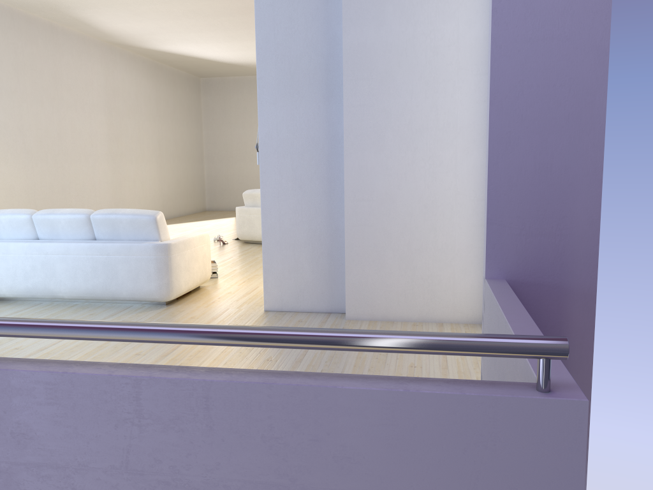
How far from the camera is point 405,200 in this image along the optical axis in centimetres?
427

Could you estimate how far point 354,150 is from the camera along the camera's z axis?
4283 mm

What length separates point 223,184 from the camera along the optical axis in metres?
15.5

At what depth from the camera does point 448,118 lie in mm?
4133

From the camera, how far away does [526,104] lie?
81.3 inches

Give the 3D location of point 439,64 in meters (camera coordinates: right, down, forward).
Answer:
(0.81, -1.31, 4.09)

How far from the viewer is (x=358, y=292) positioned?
443 centimetres

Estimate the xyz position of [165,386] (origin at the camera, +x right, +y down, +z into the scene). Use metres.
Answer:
(-0.34, 0.30, 1.21)

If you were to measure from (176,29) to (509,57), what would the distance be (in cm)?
892

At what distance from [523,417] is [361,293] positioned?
334 centimetres

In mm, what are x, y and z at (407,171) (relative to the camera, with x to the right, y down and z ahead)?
(605, -547, 4238)

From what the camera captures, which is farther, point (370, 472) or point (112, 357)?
point (112, 357)

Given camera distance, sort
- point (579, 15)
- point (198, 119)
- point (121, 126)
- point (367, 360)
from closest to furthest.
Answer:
point (579, 15) → point (367, 360) → point (121, 126) → point (198, 119)

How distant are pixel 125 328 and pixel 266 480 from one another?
45cm

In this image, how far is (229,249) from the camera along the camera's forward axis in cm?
840

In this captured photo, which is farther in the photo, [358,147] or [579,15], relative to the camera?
[358,147]

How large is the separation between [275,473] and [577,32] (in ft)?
5.84

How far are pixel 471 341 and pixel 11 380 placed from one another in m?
1.01

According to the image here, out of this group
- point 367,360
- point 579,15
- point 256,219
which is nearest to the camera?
point 579,15

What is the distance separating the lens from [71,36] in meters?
9.67

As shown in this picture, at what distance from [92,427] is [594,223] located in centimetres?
179

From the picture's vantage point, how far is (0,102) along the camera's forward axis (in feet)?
26.5

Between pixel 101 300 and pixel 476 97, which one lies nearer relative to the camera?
pixel 476 97
